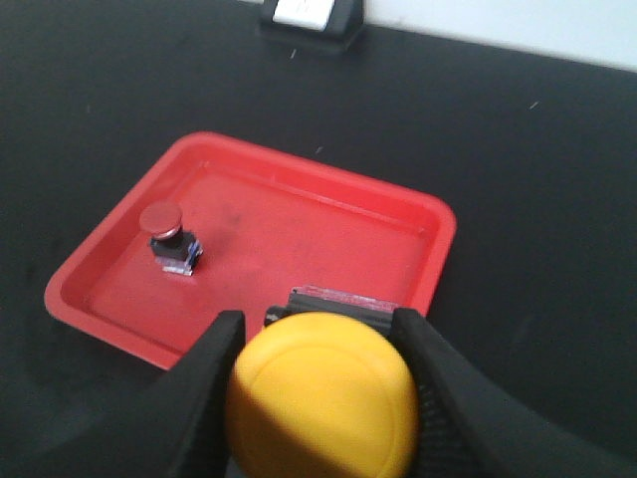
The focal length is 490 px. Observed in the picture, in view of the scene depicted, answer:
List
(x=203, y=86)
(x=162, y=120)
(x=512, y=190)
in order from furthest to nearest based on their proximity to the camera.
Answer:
(x=203, y=86)
(x=162, y=120)
(x=512, y=190)

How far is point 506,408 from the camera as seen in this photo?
0.077 metres

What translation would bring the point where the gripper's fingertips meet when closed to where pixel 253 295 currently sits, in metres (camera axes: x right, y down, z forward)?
(-0.062, 0.040, 0.357)

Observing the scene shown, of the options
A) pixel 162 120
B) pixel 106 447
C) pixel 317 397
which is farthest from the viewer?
pixel 162 120

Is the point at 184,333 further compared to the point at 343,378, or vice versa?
the point at 184,333

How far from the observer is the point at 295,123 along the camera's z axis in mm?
641

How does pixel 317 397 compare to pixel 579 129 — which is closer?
pixel 317 397

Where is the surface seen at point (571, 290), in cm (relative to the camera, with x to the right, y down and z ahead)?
(23.9, 6.3, 46.8)

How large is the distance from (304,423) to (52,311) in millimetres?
422

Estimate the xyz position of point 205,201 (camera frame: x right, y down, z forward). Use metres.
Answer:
(-0.126, -0.024, 0.558)

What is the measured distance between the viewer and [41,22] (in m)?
0.848

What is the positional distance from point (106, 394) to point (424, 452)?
1.324ft

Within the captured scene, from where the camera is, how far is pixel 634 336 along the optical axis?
1.435 feet

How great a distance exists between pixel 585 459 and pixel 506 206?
0.506 metres

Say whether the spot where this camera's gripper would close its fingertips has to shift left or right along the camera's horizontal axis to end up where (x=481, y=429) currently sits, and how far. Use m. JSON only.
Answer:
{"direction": "right", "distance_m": 0.023}

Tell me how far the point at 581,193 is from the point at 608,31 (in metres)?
0.271

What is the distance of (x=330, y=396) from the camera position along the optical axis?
0.095 m

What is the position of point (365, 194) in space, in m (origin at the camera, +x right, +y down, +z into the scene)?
(0.051, -0.030, 0.524)

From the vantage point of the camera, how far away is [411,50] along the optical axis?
73.9cm

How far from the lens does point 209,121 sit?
0.653 meters

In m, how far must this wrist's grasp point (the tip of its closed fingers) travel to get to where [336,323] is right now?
0.018

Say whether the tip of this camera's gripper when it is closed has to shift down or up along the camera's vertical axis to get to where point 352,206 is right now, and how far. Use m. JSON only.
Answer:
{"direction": "up", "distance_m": 0.048}

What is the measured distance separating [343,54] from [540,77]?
27.8 centimetres

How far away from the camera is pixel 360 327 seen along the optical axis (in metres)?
0.105

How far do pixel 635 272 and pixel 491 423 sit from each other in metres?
0.494

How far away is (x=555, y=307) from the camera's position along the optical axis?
1.503 feet

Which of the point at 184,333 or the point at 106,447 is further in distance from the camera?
the point at 184,333
